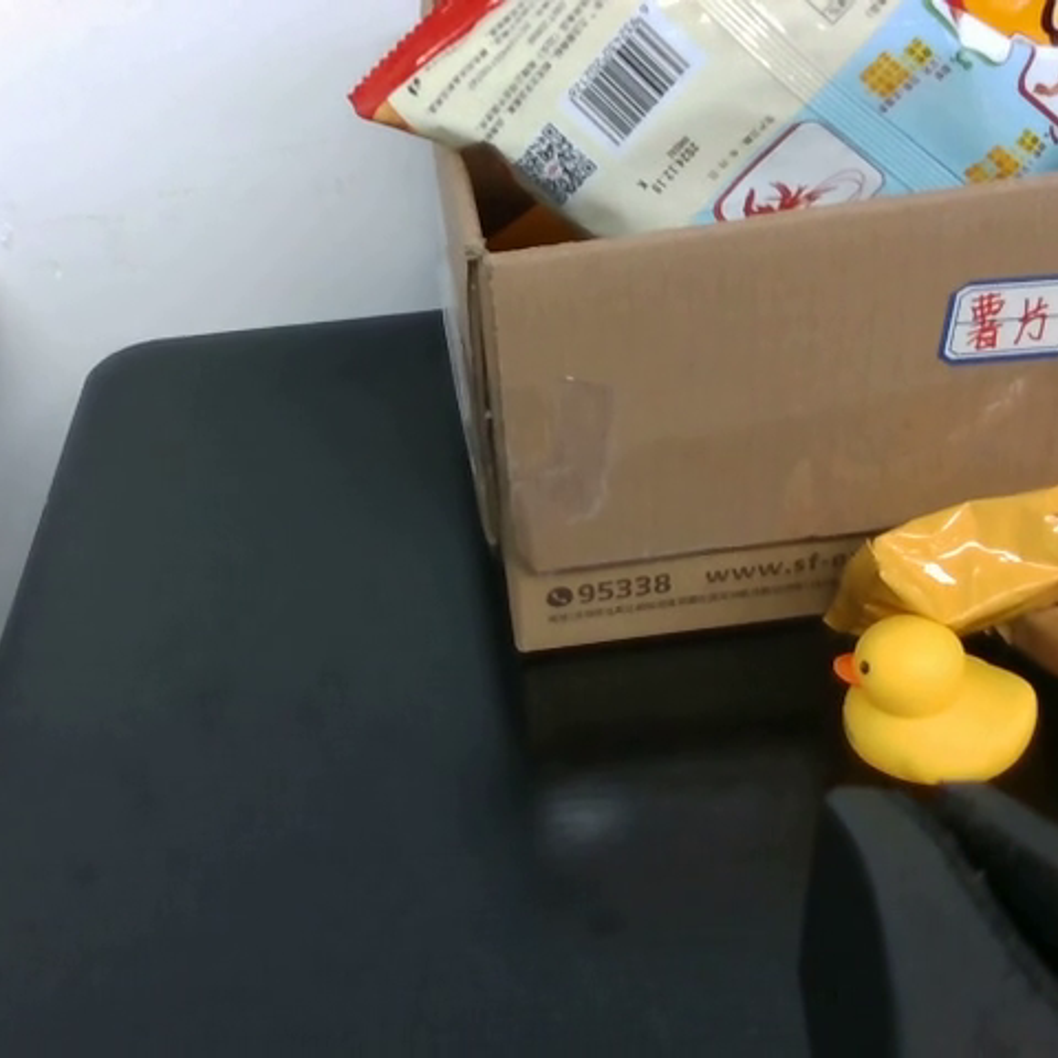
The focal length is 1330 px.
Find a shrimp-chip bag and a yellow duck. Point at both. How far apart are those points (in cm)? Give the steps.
Shrimp-chip bag: pixel (977, 563), depth ~ 38.2 cm
Yellow duck: pixel (933, 715), depth ~ 38.3 cm
Difference in the image plane ~ 4.5 cm
Depth difference = 38.3 - 38.2 = 0.1 cm
Straight-line distance = sqrt(difference in the image plane**2 + depth difference**2) = sqrt(4.5**2 + 0.1**2) = 4.5 cm
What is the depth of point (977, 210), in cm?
35.1
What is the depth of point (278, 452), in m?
0.560
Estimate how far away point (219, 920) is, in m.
0.374
